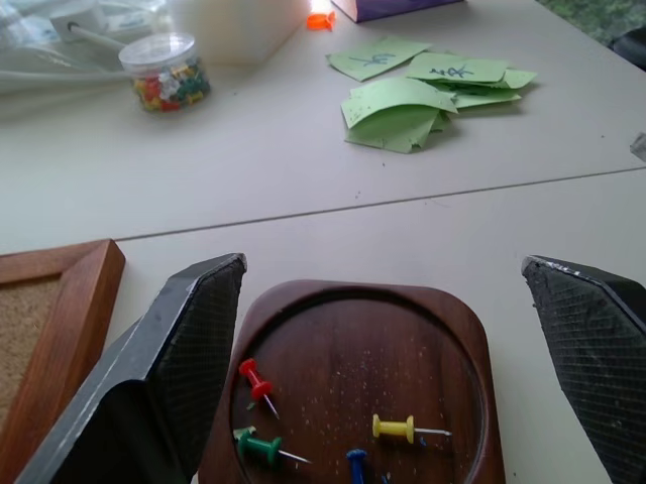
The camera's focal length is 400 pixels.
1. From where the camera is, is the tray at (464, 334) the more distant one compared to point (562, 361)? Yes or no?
Yes.
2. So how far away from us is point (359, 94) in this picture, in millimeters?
312 millimeters.
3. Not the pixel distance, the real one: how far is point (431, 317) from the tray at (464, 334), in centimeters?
1.5 centimeters.
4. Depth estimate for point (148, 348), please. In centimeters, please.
6.1 centimeters.
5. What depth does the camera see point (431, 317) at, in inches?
6.6 inches.
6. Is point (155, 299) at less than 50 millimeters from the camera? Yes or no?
No.
